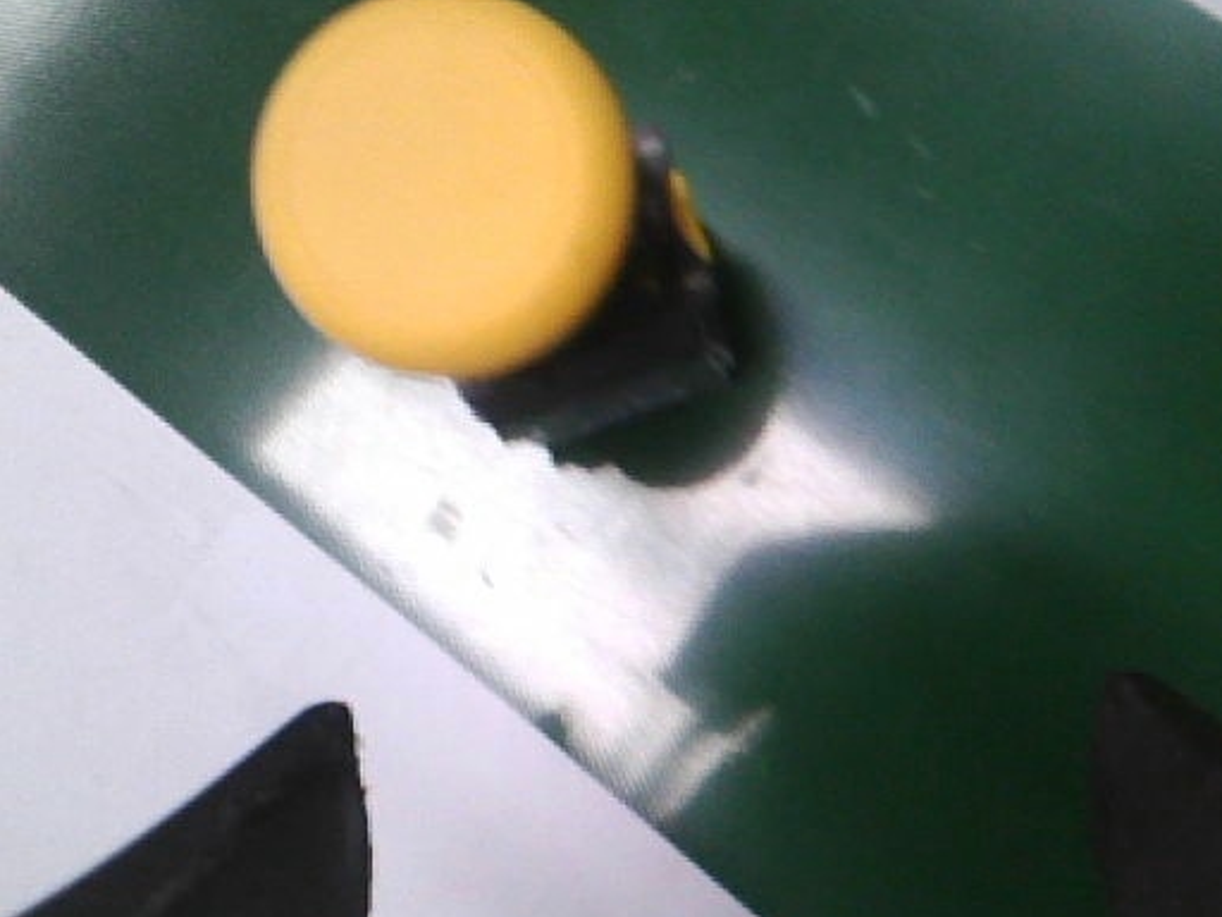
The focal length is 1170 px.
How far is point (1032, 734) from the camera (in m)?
0.171
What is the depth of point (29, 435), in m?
0.261
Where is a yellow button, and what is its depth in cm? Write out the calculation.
Pixel: (445, 180)
Opposite edges: (273, 93), (619, 266)
Size in the image = sqrt((619 - 273)^2 + (266 - 93)^2) = 387 px
True size: about 3.1 cm
Distance = focal length * true size / size in the image = 1170 * 3.1 / 387 = 9.4 cm
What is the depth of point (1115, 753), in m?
0.109
